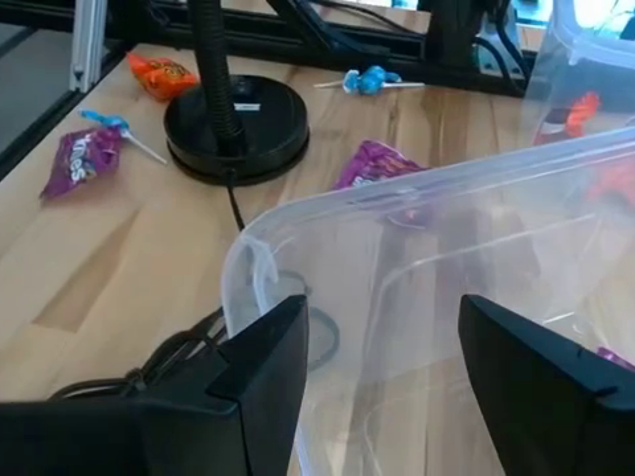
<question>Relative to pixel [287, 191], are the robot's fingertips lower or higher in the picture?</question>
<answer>lower</answer>
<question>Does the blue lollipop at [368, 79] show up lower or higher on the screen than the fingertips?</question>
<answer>higher</answer>
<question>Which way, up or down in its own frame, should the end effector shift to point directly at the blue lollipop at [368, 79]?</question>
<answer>up</answer>
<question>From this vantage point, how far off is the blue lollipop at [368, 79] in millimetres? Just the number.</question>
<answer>453</answer>
